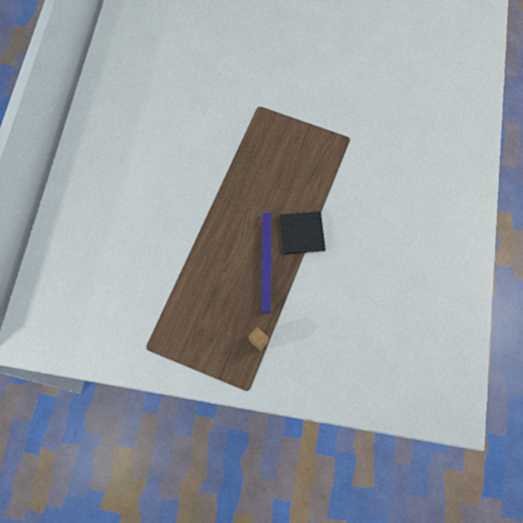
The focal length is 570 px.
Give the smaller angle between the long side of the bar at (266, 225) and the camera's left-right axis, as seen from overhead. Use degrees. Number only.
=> 89
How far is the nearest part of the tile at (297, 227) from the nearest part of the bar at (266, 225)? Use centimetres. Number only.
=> 1.8
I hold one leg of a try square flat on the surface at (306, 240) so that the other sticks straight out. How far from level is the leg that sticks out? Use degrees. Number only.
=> 90
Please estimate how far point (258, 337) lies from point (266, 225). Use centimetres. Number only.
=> 23.7
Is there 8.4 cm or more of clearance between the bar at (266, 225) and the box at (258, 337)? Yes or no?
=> no
